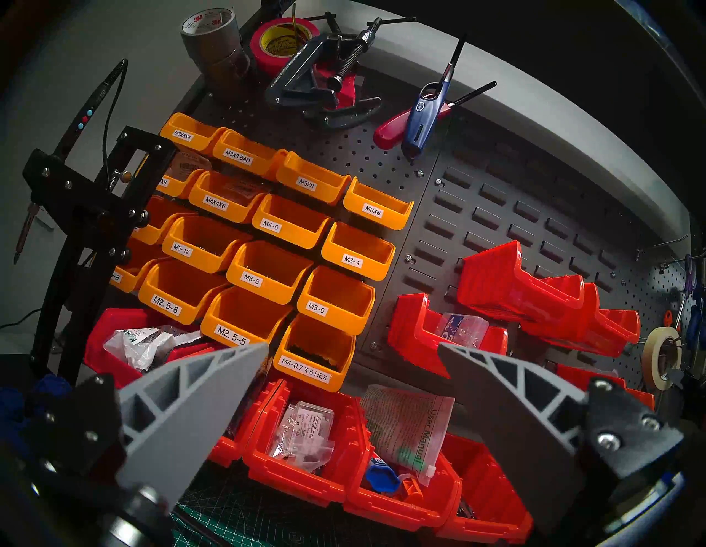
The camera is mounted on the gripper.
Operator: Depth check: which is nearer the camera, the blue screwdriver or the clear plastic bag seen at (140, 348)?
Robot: the clear plastic bag
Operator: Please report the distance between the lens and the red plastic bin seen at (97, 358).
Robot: 23.6 centimetres
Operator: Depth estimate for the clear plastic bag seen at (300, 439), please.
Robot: 29.7 centimetres
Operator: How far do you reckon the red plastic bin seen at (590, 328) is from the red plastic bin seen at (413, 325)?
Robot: 23.2 centimetres
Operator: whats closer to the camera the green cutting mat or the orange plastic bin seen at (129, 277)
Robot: the green cutting mat
